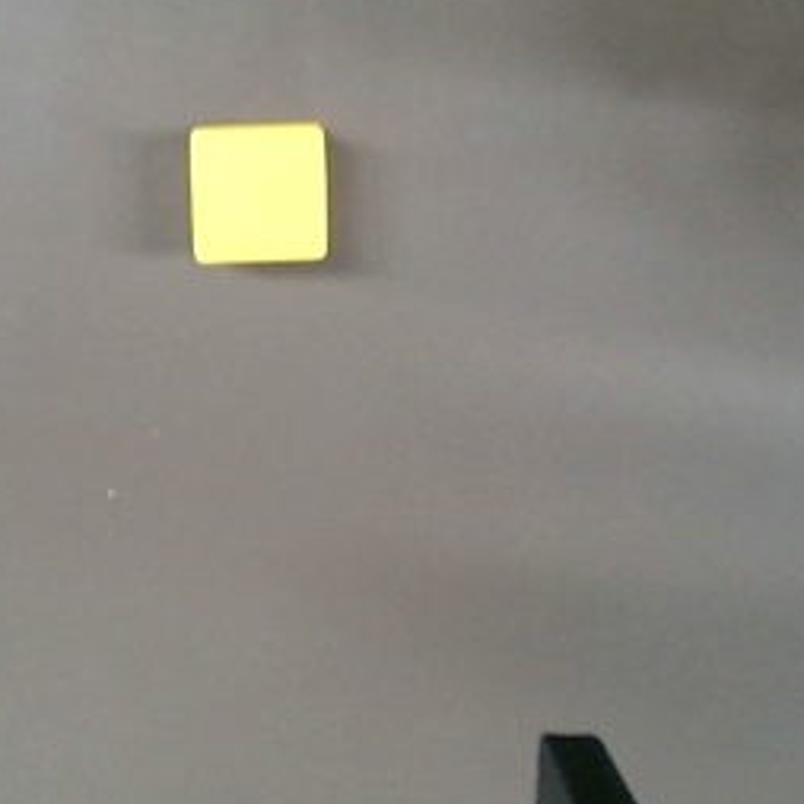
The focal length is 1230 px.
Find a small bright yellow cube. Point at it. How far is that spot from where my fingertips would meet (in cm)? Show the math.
Where the fingertips would meet: at (187, 764), depth ≈ 16.4 cm
Small bright yellow cube: at (255, 176), depth ≈ 45.0 cm
Ahead = object depth - fingertip depth = 45.0 - 16.4 = 28.6 cm
Right of the fingertips ≈ 0.6 cm
Down from the fingertips ≈ -11.1 cm
Distance = √(ahead² + right² + down²) = √(28.6² + 0.6² + (-11.1)²) = 30.7 cm
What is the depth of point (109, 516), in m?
0.523
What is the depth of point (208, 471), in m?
0.520
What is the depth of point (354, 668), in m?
0.532
